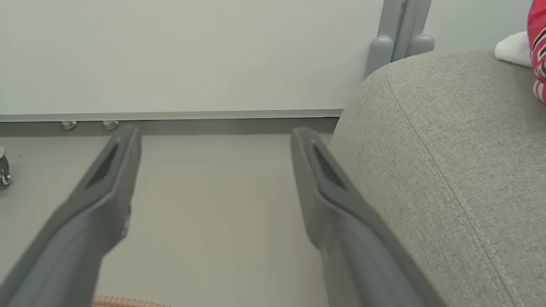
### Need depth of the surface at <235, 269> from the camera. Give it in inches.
24.6

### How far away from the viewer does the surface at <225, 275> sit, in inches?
24.2

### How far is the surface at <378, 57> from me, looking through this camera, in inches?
28.8

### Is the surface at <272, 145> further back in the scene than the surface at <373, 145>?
Yes.

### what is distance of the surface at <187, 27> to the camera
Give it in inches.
26.7

